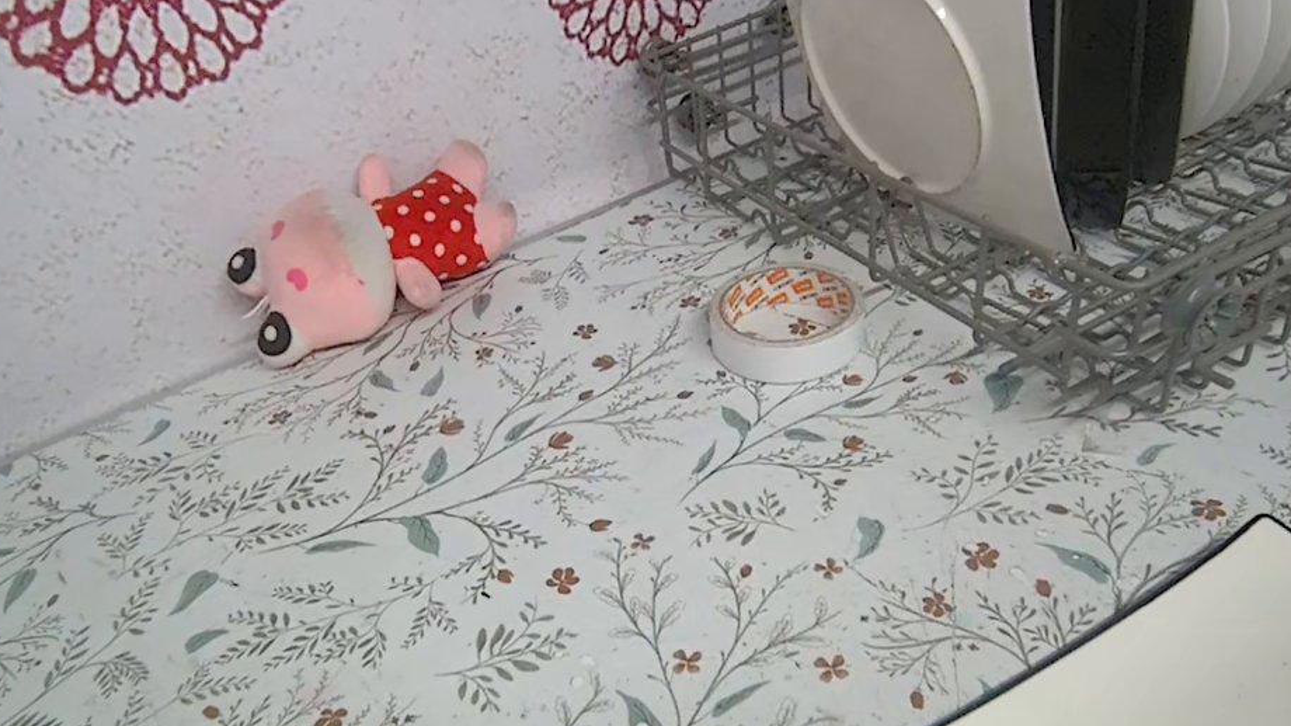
To centre the dish rack at (1168, 309) in the next shot, should the wrist yaw left or right?
right
A hand reaching in from which edge of the photo is more likely to knock the dish rack at (1168, 309), right or left?
right
